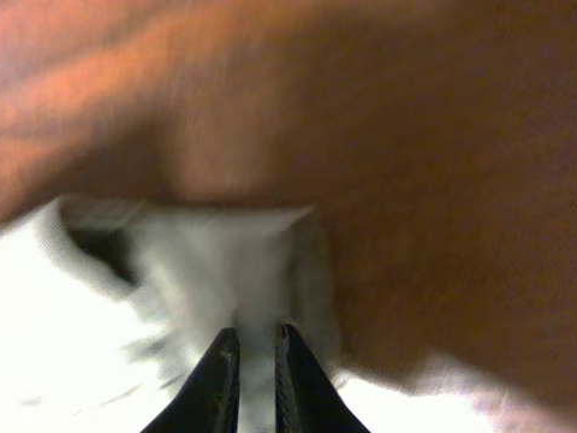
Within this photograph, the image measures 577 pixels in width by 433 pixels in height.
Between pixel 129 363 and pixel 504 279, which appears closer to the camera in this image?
pixel 504 279

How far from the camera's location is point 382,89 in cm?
9.1

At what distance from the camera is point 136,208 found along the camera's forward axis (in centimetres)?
11.3

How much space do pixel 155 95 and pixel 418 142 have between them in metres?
0.071

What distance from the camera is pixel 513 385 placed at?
0.094 m

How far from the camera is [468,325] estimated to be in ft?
0.309

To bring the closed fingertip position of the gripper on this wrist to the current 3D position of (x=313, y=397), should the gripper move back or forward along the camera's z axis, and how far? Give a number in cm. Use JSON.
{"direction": "back", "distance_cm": 3.3}

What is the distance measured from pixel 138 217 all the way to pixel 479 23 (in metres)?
0.098

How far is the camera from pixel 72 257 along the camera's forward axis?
118 mm

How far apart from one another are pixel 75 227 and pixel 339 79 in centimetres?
9.1

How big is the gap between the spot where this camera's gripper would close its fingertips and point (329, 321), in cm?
2.1

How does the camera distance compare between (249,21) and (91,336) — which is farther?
(91,336)

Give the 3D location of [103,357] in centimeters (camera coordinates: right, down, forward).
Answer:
(-6.0, 4.6, 12.3)

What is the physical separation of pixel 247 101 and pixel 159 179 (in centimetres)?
3.4

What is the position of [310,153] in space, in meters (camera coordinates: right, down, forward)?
(0.005, -0.016, 0.098)

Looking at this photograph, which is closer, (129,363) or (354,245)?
(354,245)

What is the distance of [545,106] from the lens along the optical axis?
3.29 inches

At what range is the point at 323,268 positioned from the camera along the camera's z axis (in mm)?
101

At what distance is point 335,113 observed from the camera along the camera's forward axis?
0.095 metres

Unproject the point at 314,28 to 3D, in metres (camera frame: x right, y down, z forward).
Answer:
(0.006, -0.045, 0.093)

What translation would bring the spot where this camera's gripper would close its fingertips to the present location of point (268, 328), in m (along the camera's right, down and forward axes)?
(0.002, -0.004, 0.012)

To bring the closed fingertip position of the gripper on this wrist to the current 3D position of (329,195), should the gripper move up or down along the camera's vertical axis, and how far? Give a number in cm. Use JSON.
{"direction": "up", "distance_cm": 4.0}

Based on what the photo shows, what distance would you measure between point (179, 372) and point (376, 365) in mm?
58

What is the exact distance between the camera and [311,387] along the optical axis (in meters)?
0.065
